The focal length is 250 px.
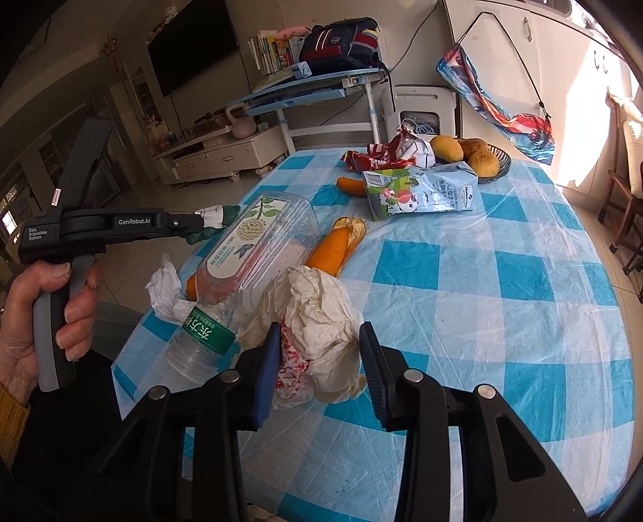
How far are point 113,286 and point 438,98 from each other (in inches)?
81.57

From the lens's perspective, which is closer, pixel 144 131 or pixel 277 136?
pixel 277 136

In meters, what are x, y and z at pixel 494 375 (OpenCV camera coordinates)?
(0.110, 0.068, 0.119)

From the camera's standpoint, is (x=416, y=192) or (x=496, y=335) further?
(x=416, y=192)

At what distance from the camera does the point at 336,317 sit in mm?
117

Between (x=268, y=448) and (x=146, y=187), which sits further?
(x=146, y=187)

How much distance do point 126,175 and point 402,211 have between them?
4.902 metres

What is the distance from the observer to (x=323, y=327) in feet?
0.369

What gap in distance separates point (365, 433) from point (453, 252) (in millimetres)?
168

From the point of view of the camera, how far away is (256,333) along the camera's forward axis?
0.128 meters

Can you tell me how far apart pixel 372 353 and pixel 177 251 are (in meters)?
1.370

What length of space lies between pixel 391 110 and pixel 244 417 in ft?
4.201

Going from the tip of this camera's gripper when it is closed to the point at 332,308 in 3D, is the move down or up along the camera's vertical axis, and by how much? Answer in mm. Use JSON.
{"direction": "up", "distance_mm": 18}

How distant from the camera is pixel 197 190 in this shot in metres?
1.790

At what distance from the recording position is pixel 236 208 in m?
0.249

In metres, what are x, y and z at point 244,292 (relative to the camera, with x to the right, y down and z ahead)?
(-0.051, 0.015, 0.156)

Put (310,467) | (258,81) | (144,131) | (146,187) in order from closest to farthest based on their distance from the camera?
(310,467) → (258,81) → (144,131) → (146,187)

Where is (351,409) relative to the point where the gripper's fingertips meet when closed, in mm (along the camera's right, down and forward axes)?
(17, 48, 3)

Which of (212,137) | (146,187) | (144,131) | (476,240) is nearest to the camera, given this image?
(476,240)

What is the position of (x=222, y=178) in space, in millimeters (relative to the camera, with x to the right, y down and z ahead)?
(-819, -746, 1813)

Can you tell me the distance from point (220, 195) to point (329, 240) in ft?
5.232

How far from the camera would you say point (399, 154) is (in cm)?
28.8

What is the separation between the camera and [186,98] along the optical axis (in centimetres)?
168.5

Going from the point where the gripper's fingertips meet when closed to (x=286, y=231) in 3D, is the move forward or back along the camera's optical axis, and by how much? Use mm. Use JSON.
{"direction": "forward", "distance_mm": 46}

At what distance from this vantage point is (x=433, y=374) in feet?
0.441

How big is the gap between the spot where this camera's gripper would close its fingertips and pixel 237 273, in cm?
7.1

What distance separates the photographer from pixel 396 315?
17.4cm
